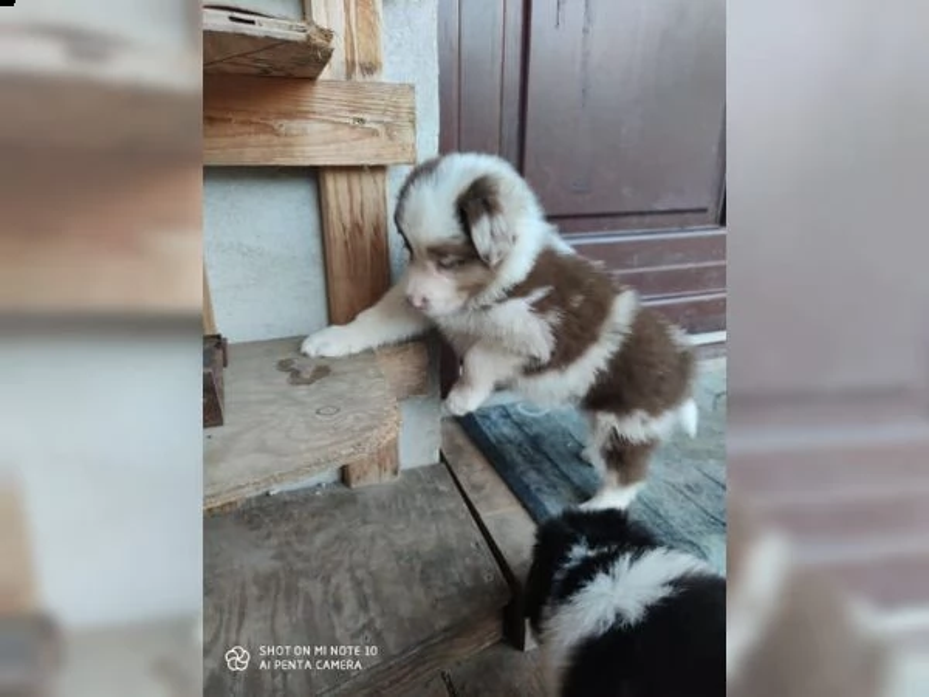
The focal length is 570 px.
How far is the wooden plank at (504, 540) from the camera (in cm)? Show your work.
Edge pixels: (442, 422), (534, 647)
Physical size ≈ 27.6 cm
Apparent size = √((534 − 442)² + (647 − 422)²) = 243 px
Distance from the camera = focal length × physical size / apparent size = 570 × 27.6 / 243 = 64.7 cm
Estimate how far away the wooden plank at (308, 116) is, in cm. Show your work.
Edge pixels: (202, 120), (414, 122)
Physical size ≈ 18.9 cm
Apparent size = √((414 − 202)² + (122 − 120)²) = 212 px
Distance from the camera = focal length × physical size / apparent size = 570 × 18.9 / 212 = 50.8 cm
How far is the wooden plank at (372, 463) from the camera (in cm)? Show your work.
Edge pixels: (343, 483), (399, 451)
Physical size ≈ 7.4 cm
Apparent size = √((399 − 343)² + (483 − 451)²) = 64 px
Distance from the camera = focal length × physical size / apparent size = 570 × 7.4 / 64 = 65.9 cm
